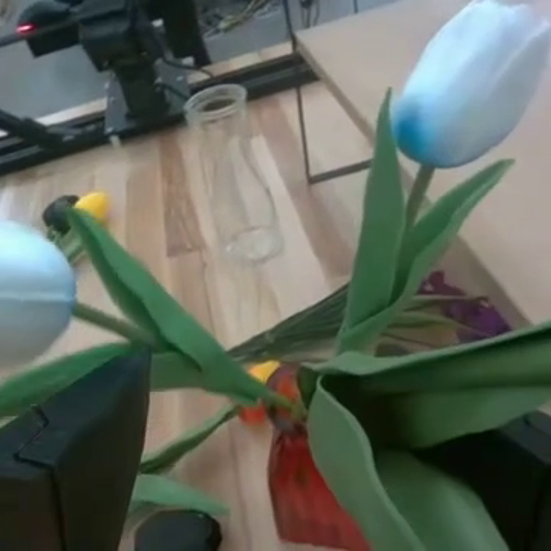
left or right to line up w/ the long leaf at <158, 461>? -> Left
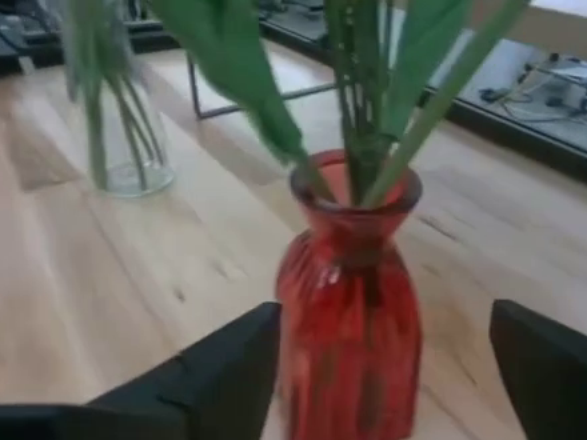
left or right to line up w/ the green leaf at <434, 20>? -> Right
